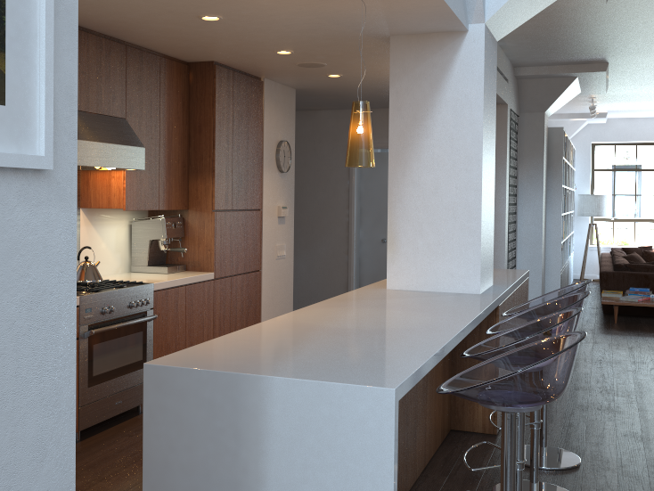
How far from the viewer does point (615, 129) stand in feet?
48.2

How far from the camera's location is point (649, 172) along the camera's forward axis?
14.9 metres

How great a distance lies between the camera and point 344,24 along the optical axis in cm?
475

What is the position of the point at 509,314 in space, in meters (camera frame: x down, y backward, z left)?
(0.39, -4.57, -1.04)

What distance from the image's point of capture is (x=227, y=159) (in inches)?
247

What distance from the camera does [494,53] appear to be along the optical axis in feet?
17.4

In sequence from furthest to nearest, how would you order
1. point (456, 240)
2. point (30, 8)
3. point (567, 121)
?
point (567, 121)
point (456, 240)
point (30, 8)

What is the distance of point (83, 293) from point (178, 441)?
2.44m

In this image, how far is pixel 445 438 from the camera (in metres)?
4.86

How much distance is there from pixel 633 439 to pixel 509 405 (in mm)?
2814

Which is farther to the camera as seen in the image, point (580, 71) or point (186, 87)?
point (580, 71)

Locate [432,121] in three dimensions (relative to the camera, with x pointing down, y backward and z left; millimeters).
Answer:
(-787, -5020, -669)

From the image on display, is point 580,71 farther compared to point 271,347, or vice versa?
point 580,71

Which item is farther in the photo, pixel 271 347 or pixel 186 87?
pixel 186 87

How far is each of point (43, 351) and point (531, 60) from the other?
8.23 metres

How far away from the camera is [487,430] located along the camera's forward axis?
4.95 meters

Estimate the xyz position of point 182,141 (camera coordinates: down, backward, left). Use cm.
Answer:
(-80, -604, 112)

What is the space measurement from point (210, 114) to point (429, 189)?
197 centimetres

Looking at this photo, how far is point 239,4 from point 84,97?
1258mm

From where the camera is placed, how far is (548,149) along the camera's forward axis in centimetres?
1042

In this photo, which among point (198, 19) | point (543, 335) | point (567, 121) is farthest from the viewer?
point (567, 121)

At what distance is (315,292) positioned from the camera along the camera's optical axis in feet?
31.3

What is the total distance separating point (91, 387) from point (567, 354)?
3092 millimetres
